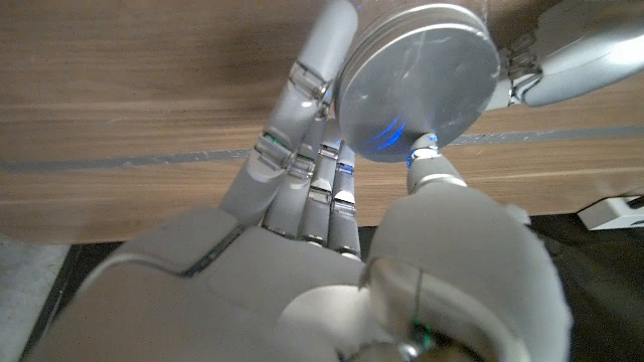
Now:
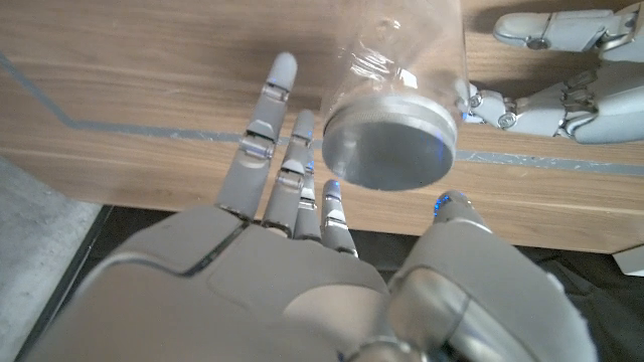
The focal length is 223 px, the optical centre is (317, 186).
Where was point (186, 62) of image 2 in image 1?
[121, 89]
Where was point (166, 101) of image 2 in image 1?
[110, 130]
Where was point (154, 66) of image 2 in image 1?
[88, 97]
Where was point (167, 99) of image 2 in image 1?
[110, 128]
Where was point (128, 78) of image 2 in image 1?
[63, 113]
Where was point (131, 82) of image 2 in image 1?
[67, 117]
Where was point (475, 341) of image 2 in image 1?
moved
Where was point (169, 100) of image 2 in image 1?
[113, 129]
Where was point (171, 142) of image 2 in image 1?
[126, 171]
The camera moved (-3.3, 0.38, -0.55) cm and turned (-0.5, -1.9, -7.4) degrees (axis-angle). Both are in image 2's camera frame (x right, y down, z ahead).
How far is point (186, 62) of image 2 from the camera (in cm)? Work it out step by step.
Same point in image 1: (121, 89)
Lens distortion: small, but non-square pixels can throw off triangulation
Estimated depth ~ 20.7 cm
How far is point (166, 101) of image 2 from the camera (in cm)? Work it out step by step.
Same point in image 1: (110, 130)
Lens distortion: small
Without the rotation = (110, 130) rotated by (0.5, 1.9, 7.4) degrees = (132, 105)
Disparity in x = 132 - 166 = -34 px
Pixels from centre = 132 - 317 = -185 px
Depth = (focal length * move right - pixels from centre * move ahead) / disparity = (223 * (-3.3) - (-185) * (-0.55)) / (-34) = (-735.9 - 101.75) / (-34) = -837.65 / (-34) = 24.6 cm
